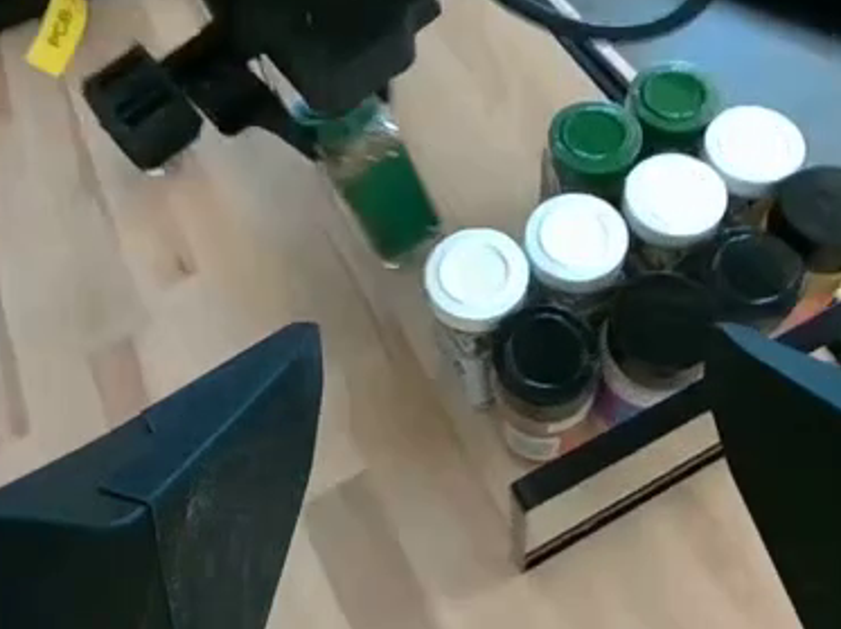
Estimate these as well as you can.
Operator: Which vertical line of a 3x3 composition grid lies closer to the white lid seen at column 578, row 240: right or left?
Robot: Right
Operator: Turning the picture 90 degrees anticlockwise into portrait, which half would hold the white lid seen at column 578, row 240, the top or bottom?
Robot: Top
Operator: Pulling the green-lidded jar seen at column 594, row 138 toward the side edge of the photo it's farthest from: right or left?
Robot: Left
